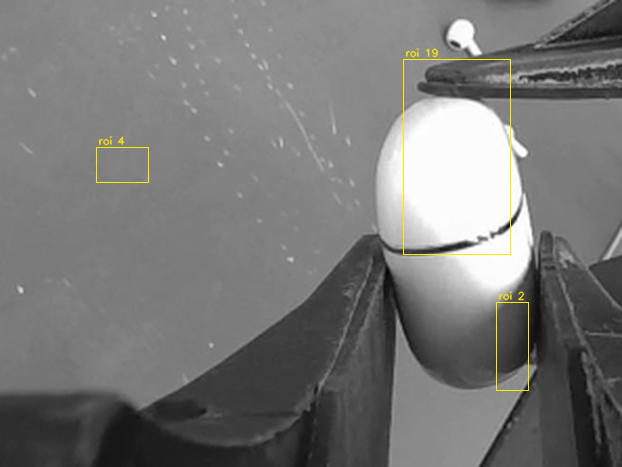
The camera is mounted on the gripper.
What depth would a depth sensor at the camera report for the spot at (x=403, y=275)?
12.9 cm

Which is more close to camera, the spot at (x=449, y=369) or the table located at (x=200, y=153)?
The spot at (x=449, y=369)

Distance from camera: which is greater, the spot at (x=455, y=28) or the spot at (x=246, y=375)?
The spot at (x=455, y=28)

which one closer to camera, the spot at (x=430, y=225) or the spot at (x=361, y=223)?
The spot at (x=430, y=225)

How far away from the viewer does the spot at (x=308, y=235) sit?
38.4 cm

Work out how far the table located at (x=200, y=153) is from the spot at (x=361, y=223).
8.5 cm

